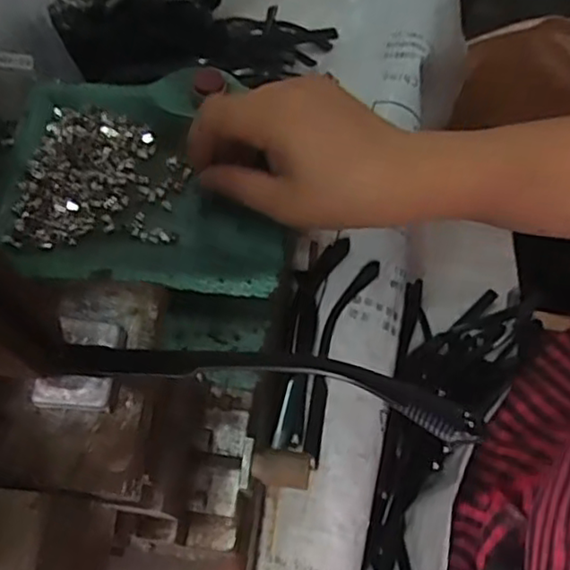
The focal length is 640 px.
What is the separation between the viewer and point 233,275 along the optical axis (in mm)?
388

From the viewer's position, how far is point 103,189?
0.44 meters

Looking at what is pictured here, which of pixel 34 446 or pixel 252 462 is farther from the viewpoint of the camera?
pixel 252 462

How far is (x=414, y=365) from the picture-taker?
1.890ft

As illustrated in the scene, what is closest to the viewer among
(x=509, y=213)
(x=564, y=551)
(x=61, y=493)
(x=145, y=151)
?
(x=61, y=493)

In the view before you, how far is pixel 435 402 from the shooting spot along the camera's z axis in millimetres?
183

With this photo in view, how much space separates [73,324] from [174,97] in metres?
0.29

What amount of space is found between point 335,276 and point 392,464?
169mm

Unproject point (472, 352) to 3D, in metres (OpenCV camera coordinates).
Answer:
(0.162, 0.059, 0.571)

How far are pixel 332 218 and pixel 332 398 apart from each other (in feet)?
0.42

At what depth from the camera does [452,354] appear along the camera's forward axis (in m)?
0.58

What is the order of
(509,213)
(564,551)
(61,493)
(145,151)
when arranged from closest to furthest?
(61,493) → (564,551) → (509,213) → (145,151)

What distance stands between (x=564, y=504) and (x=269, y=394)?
16.4cm

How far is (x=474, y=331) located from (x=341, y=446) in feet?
0.72

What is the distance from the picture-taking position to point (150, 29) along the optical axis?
0.56m

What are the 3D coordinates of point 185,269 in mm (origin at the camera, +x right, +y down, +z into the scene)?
(-62, -10, 398)

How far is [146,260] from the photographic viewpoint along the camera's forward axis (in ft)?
1.32

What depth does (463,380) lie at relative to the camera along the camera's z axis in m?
0.56

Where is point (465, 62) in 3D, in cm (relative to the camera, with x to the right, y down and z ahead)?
(21.1, -26.2, 78.4)

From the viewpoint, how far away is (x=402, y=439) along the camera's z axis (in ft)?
1.73

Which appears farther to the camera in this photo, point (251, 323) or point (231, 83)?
point (231, 83)

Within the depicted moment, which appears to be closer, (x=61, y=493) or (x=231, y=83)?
(x=61, y=493)

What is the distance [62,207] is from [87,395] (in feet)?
0.81
